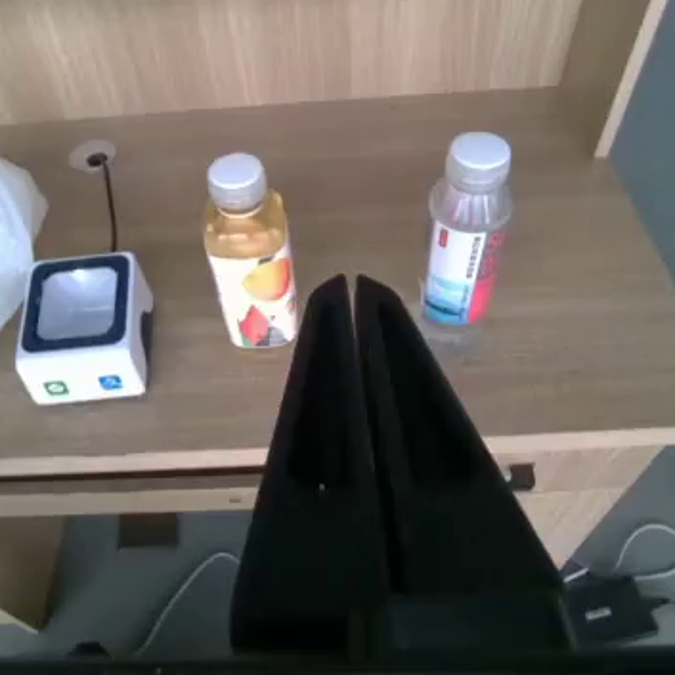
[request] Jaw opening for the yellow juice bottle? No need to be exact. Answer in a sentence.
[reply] It's about 60 mm across.
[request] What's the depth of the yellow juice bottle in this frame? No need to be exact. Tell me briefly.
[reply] Roughly 444 mm.
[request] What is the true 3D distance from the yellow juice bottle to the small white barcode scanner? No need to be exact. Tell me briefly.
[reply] Roughly 158 mm.
